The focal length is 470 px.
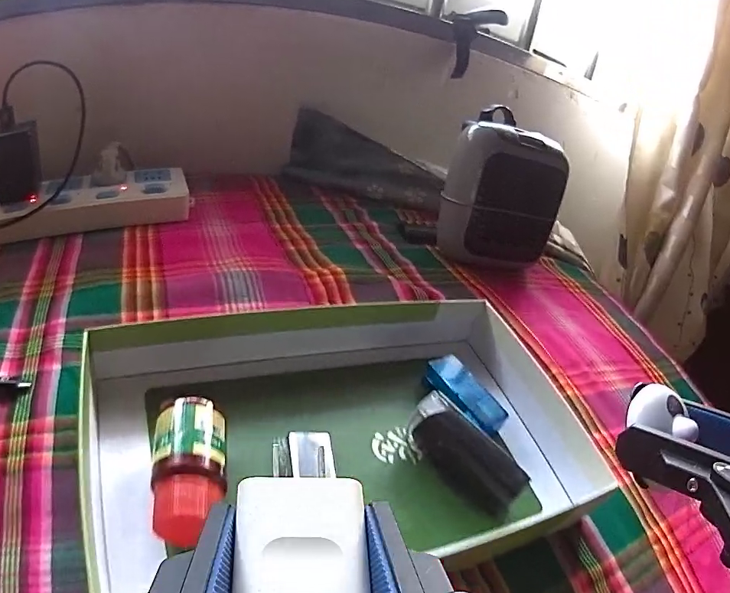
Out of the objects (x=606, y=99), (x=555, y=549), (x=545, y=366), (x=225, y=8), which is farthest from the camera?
(x=606, y=99)

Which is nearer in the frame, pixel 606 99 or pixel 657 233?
pixel 657 233

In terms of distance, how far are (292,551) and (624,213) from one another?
62.2 centimetres

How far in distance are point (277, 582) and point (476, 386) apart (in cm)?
18.9

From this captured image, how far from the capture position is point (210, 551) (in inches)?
3.30

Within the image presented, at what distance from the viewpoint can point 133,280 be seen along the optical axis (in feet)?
0.96

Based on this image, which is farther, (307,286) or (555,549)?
(307,286)

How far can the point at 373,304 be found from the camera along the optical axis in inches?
10.53

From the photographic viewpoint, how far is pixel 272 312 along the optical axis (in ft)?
0.79

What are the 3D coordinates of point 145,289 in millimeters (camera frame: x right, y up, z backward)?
(-141, 9, -285)

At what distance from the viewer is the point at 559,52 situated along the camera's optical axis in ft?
1.87

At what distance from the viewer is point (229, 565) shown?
0.298 ft

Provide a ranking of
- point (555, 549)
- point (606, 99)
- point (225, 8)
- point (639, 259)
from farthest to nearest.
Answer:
point (606, 99) → point (639, 259) → point (225, 8) → point (555, 549)

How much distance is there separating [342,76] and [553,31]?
0.33 m

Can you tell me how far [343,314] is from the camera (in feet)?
0.86

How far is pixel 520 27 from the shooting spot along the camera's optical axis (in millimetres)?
529

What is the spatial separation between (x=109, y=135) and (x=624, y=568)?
1.792 ft

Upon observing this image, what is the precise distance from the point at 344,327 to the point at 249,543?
0.18 metres

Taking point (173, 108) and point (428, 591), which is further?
point (173, 108)

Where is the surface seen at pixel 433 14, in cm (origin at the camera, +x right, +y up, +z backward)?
(9.0, 33.2, -47.8)

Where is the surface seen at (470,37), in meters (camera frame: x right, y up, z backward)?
(0.133, 0.313, -0.493)

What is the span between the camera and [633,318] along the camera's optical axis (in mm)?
459

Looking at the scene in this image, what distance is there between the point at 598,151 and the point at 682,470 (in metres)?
0.66
